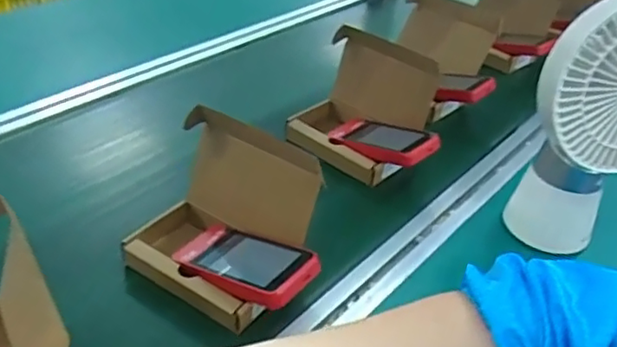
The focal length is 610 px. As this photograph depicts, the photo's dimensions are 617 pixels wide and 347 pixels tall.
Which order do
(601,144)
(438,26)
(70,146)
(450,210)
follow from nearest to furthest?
(601,144) < (450,210) < (70,146) < (438,26)

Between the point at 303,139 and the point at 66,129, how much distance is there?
29.1 centimetres

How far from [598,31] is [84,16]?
1022 millimetres

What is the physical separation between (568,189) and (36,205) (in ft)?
1.899

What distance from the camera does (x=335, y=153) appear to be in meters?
0.687

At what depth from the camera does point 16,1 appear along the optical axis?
7.185 feet

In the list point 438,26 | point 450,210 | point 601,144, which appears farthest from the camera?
point 438,26

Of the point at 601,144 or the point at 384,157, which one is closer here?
the point at 601,144

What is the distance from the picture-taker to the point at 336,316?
1.699ft

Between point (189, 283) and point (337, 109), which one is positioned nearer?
point (189, 283)

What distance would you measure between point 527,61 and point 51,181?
69.9 cm

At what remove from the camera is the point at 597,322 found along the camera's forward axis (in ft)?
1.099

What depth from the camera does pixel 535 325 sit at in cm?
34.3

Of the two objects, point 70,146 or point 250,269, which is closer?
point 250,269

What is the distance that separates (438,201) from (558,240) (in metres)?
0.125

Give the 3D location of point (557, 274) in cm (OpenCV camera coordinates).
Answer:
(15.1, 6.2, 37.1)

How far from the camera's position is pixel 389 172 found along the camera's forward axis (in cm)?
67.3

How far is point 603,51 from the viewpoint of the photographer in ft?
1.503

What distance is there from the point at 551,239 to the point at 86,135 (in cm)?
54.8

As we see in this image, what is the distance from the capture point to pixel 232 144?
0.549m

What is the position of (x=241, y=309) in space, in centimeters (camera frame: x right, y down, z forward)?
(-5.3, 10.7, 47.7)

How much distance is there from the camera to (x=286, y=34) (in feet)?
3.044

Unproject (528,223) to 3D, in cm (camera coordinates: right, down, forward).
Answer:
(21.1, 4.8, 58.5)
